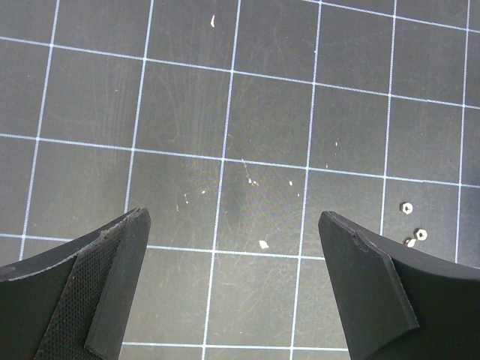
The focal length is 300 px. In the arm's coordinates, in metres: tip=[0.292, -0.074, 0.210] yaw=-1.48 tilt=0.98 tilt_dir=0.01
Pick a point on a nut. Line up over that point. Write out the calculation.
Nut: pixel (421, 234)
Spot straight below the gripper: (214, 213)
Offset right in the image ≈ 0.265 m
Offset up in the image ≈ -0.028 m
Image right, in the arm's axes = (cos(yaw), sin(yaw)) = (cos(-1.48), sin(-1.48)) = (0.091, -0.996)
Image up, in the arm's axes = (-sin(yaw), cos(yaw)) = (0.996, 0.091)
Move = offset right * image right + offset up * image up = 0.265 * (0.091, -0.996) + (-0.028) * (0.996, 0.091) = (-0.004, -0.266) m
Target = tip + move = (0.292, -0.074) + (-0.004, -0.266) = (0.288, -0.340) m
Distance to move = sqrt((-0.004)^2 + (-0.266)^2) = 0.266 m
Already lined up (within 0.02 m)? 0.266 >= 0.02, so no
